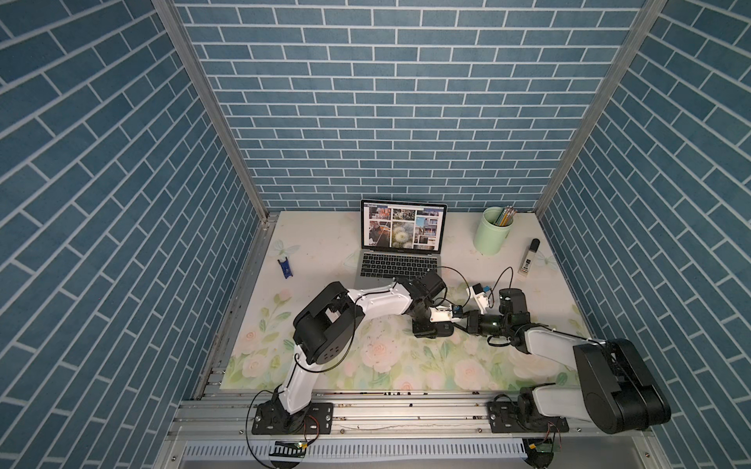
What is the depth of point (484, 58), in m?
0.807
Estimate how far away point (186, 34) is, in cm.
75.8
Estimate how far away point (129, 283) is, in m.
0.619
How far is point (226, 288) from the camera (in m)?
0.998
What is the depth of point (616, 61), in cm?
81.0
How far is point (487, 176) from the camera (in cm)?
111.8
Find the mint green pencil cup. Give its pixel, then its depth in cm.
(489, 241), 107.2 cm
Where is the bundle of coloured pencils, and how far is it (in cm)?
(505, 217), 100.6 cm
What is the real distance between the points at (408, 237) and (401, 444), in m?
0.620
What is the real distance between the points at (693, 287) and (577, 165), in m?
0.532
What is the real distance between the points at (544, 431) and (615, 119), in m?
0.894
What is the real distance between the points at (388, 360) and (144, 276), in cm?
64.7
